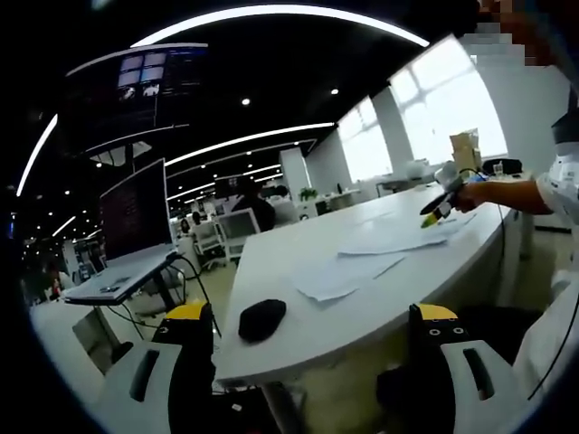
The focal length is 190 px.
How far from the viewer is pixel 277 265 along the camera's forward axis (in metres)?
0.56

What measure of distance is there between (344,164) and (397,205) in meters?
4.51

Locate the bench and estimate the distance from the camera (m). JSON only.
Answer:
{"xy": [299, 321], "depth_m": 0.269}

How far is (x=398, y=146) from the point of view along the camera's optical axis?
306.0cm

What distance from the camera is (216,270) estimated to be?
3219 millimetres

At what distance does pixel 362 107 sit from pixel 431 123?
188.0cm

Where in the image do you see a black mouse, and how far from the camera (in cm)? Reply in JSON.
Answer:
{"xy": [261, 317], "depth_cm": 26.2}

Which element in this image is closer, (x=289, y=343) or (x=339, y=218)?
(x=289, y=343)

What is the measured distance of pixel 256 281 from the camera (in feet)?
1.53

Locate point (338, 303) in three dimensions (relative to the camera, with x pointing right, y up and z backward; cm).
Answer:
(5.3, -14.4, -29.4)

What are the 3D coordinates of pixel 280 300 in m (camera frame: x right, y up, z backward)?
(-0.049, -0.149, -0.317)

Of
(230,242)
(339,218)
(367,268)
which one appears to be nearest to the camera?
(367,268)

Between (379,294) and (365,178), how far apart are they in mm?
4504

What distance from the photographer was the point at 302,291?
36.0cm

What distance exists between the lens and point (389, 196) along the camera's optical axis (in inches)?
56.95

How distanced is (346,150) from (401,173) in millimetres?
2058

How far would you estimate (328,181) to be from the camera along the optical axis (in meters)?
6.04

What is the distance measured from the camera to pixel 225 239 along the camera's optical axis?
208.7cm

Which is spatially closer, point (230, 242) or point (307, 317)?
point (307, 317)
